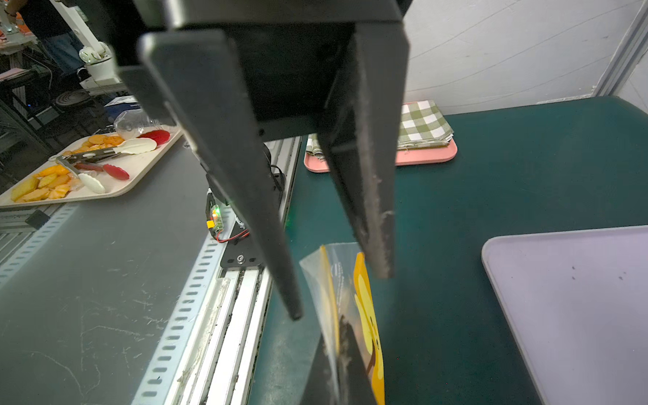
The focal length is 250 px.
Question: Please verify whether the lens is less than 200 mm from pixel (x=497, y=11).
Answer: No

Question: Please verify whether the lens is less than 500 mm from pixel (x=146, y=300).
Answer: Yes

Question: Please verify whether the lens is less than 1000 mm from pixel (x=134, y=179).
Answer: Yes

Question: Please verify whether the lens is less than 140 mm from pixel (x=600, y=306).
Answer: No

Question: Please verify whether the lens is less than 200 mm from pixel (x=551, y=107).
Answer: No

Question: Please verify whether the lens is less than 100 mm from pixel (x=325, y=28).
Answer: Yes

